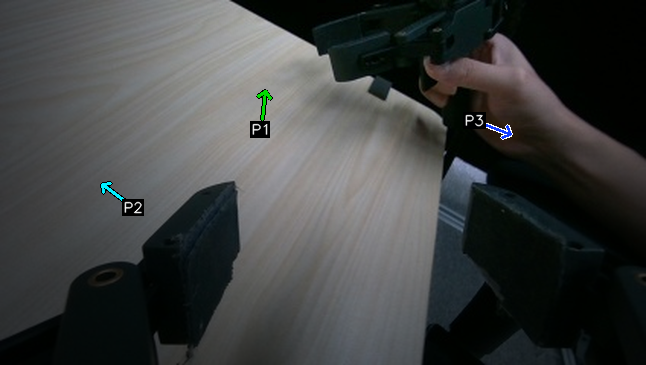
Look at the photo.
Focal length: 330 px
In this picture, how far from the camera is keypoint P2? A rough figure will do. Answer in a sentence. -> Looking through the camera, keypoint P2 is about 17 centimetres away.
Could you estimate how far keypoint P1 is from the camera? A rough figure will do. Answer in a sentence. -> The camera sees keypoint P1 at a depth of 28 centimetres.
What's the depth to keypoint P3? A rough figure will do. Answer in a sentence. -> In camera coordinates, keypoint P3 has a depth of 28 centimetres.
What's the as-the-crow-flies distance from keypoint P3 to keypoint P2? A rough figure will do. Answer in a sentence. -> The distance from keypoint P3 to keypoint P2 is 30 centimetres.
